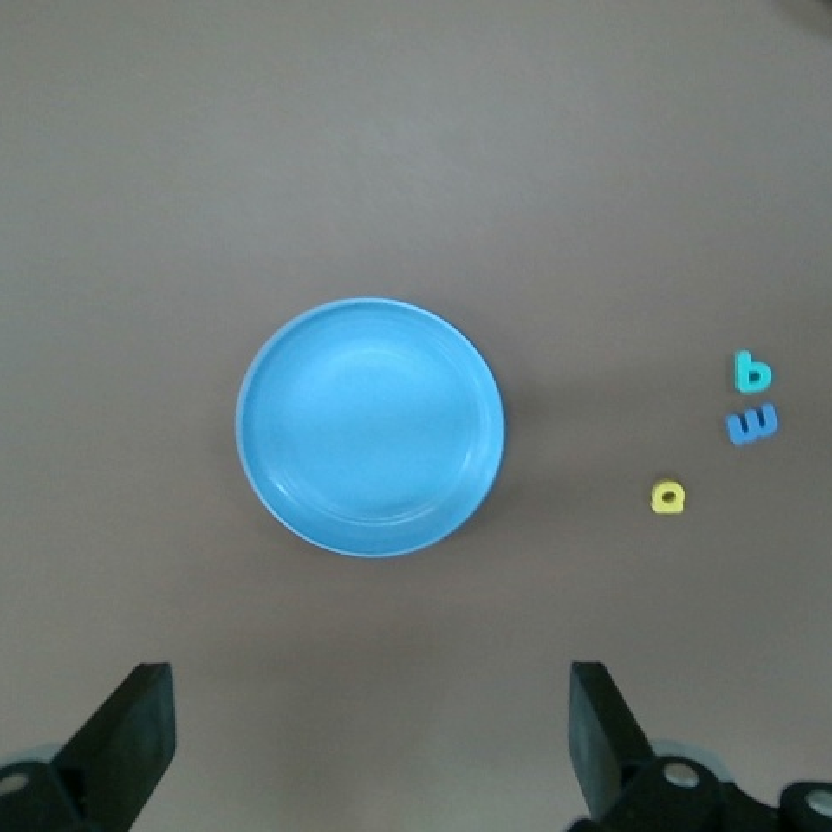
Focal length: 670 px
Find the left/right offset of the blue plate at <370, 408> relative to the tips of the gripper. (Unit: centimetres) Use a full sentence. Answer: The lateral move that lines the hand up with the blue plate at <370, 408> is 2.5cm left.
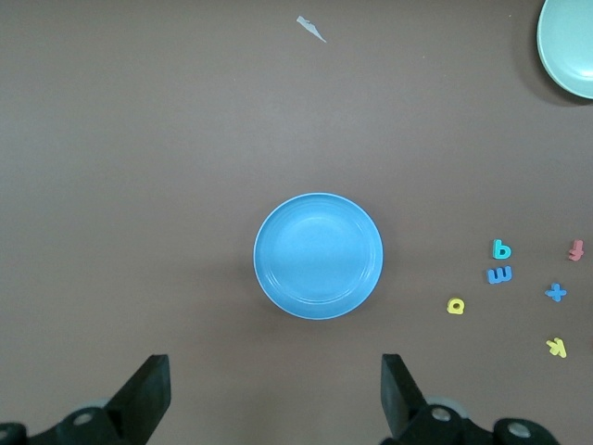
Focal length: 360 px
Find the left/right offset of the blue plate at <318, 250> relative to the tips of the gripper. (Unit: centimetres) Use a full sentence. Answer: The lateral move that lines the hand up with the blue plate at <318, 250> is 3.9cm right.
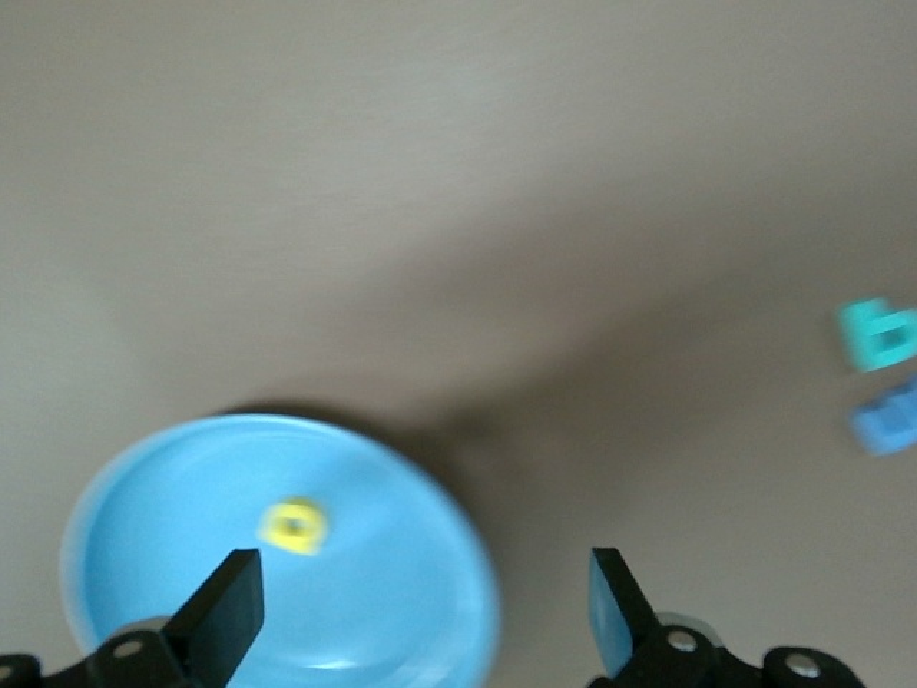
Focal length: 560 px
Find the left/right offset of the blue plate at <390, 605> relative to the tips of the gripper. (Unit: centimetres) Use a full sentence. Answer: The lateral move that lines the hand up with the blue plate at <390, 605> is 2.6cm left.
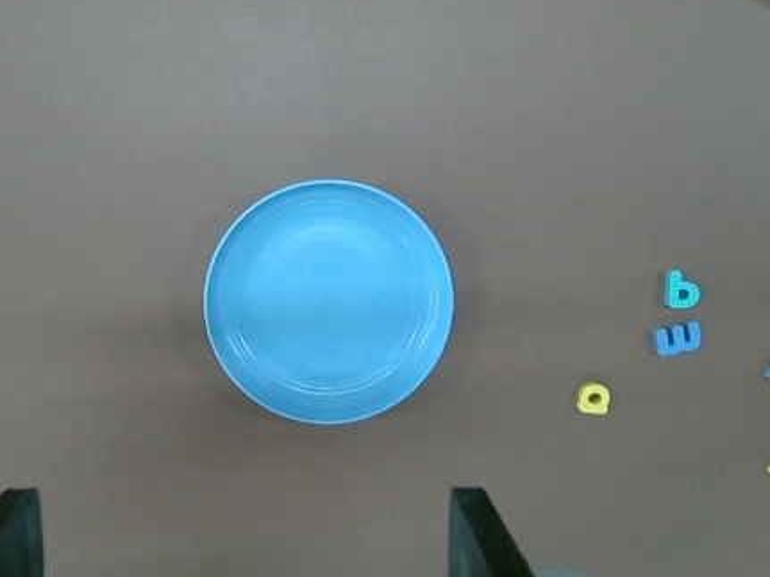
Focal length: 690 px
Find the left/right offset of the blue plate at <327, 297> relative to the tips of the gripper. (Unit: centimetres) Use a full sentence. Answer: The lateral move that lines the hand up with the blue plate at <327, 297> is 3.9cm right.
